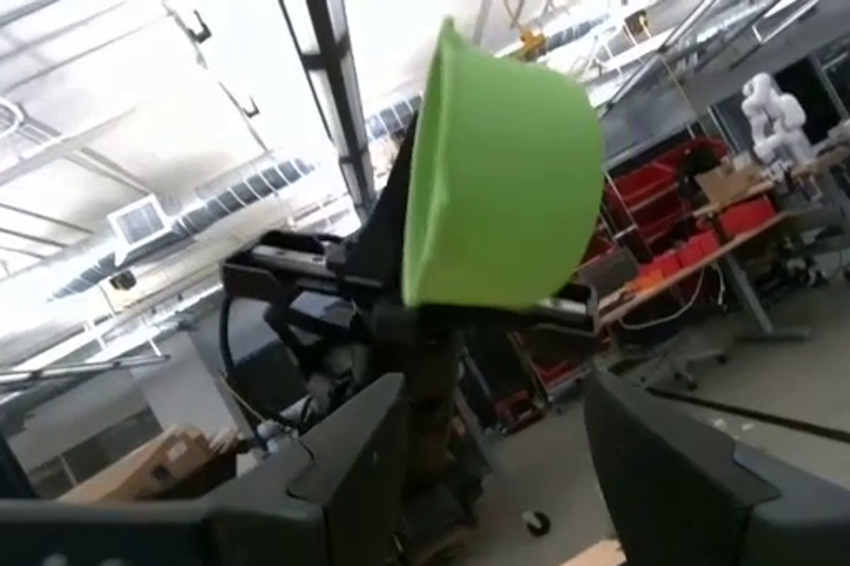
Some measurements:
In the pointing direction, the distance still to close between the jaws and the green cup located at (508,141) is 5 centimetres.
